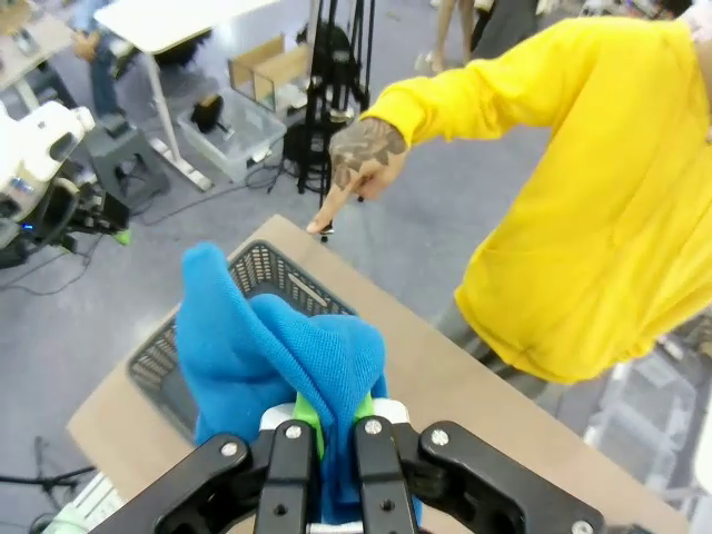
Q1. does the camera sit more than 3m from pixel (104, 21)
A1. No

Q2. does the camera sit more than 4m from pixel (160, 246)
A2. No

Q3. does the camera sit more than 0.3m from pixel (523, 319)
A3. Yes

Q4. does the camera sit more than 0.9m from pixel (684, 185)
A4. No

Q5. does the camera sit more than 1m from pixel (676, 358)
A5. Yes

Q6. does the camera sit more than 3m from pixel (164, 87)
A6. No

